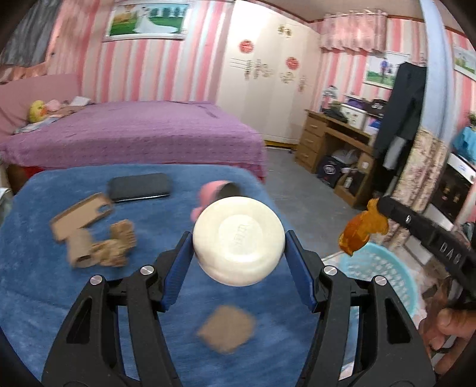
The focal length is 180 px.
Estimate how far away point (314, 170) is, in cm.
212.2
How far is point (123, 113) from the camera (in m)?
1.226
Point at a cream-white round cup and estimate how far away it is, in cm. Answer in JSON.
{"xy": [238, 240], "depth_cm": 10.0}
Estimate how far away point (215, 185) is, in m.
0.345
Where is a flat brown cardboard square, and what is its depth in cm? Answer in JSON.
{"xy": [228, 327], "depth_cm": 17.9}
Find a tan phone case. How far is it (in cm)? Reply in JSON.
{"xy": [82, 214], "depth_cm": 27.0}
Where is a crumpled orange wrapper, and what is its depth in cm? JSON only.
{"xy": [361, 231], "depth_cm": 14.7}
